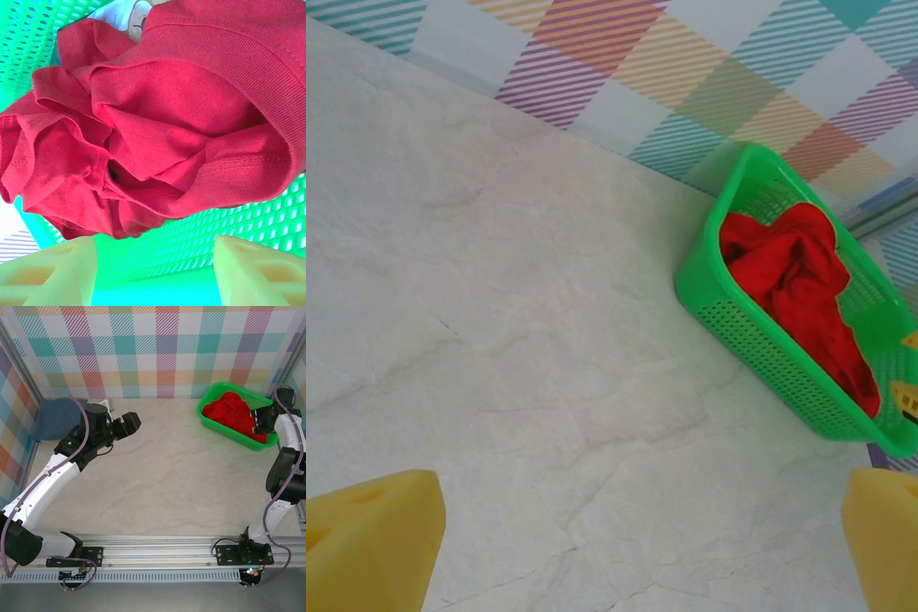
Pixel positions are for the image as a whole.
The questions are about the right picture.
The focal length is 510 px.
end effector advance needed to reach the basket at pixel <749, 330>: 0.389 m
the basket at pixel <749, 330> horizontal offset from tool tip: right by 0.114 m
